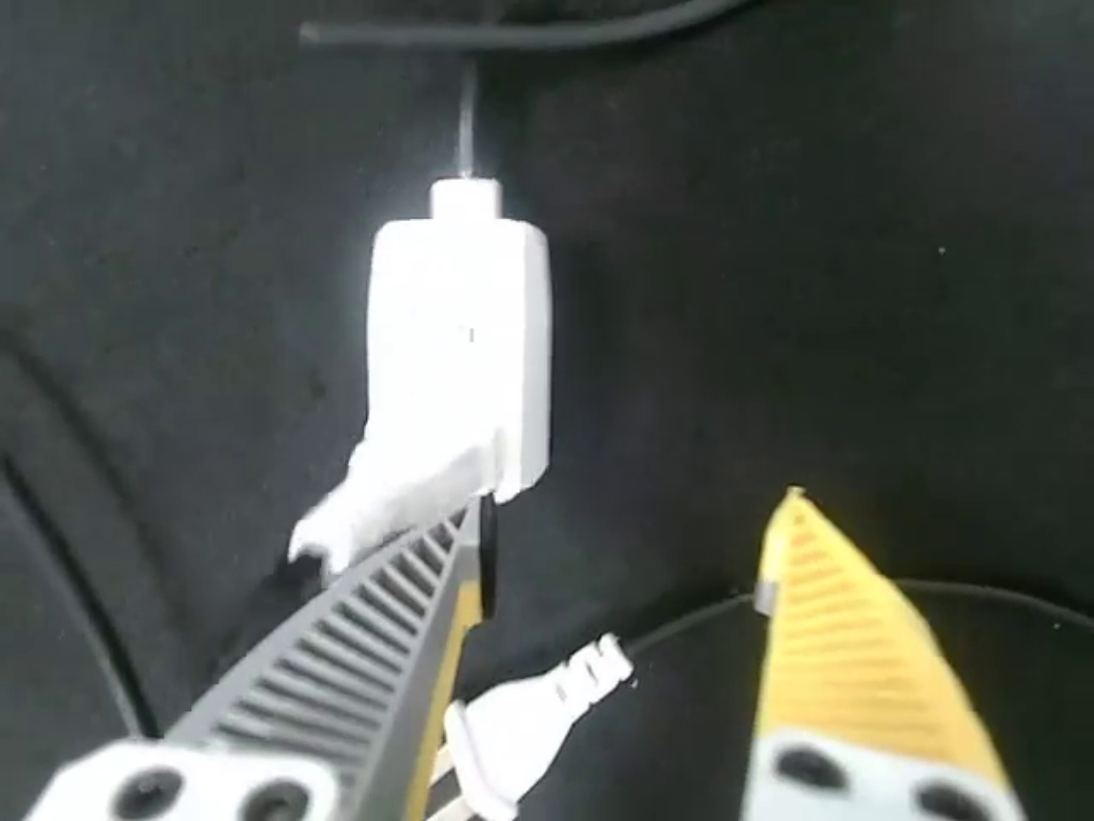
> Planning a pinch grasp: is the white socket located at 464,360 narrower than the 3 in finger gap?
yes
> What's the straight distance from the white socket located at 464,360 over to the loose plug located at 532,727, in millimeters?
75 mm
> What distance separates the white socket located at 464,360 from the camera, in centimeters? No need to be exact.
14 cm
